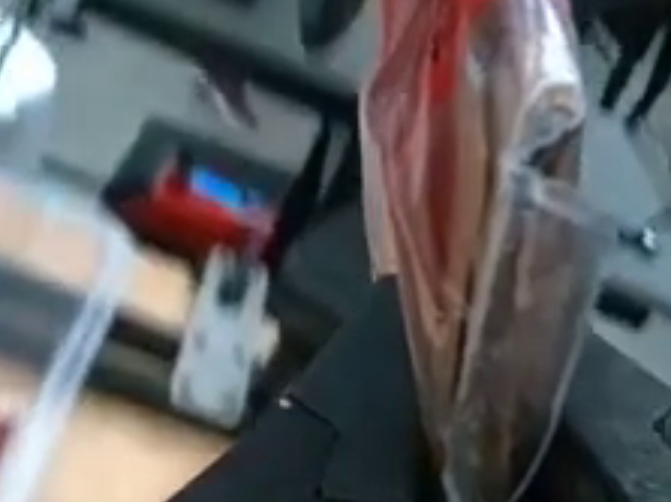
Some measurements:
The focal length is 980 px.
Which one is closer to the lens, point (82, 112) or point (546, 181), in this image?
The nearer one is point (546, 181).
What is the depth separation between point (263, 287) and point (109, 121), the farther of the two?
Looks like 195.2 centimetres.
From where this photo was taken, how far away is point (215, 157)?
I'd say 211.7 centimetres.
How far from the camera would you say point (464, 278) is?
I'd estimate 7.4 centimetres.
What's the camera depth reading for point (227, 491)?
Approximately 6.3 centimetres.
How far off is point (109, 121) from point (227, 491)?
Around 278.0 centimetres, point to point.
